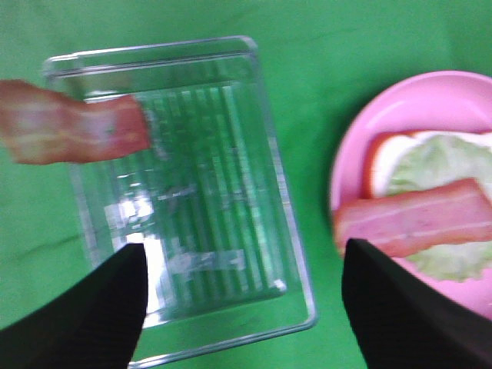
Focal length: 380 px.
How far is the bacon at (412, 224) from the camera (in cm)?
27.9
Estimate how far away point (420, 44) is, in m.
0.327
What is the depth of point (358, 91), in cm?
31.4
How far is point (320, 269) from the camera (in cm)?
30.4
